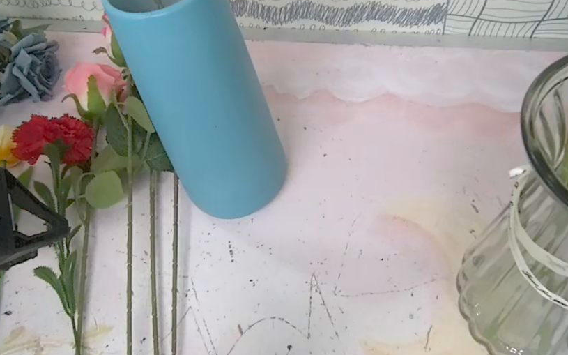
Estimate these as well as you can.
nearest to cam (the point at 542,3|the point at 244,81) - the point at 244,81
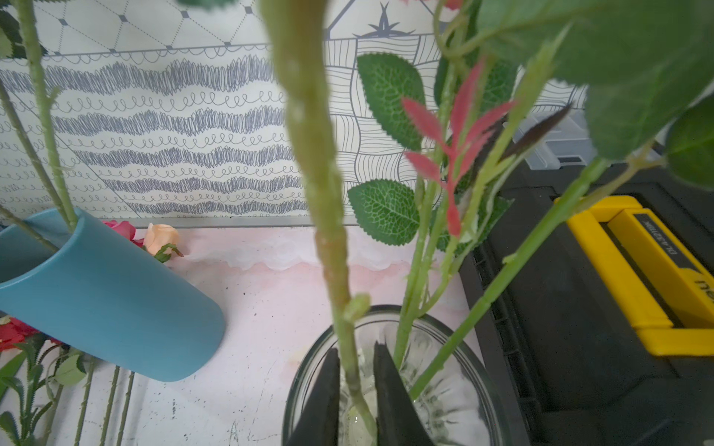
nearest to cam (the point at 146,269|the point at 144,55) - the point at 146,269
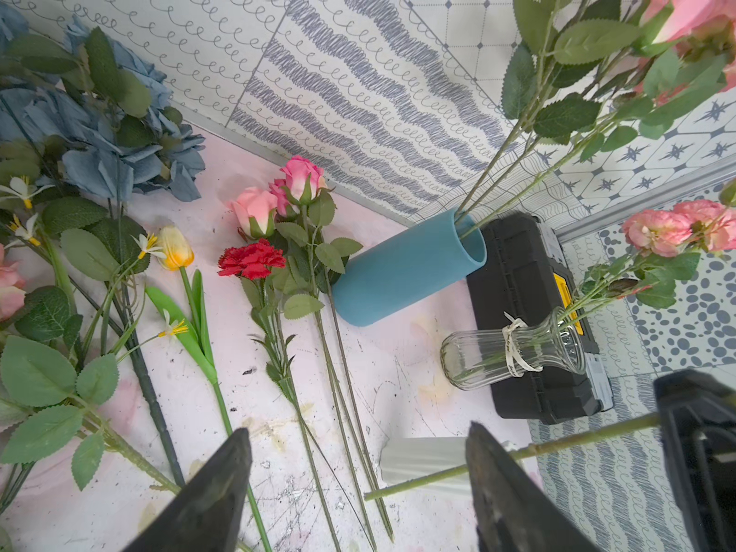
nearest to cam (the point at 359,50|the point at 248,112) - the point at 359,50
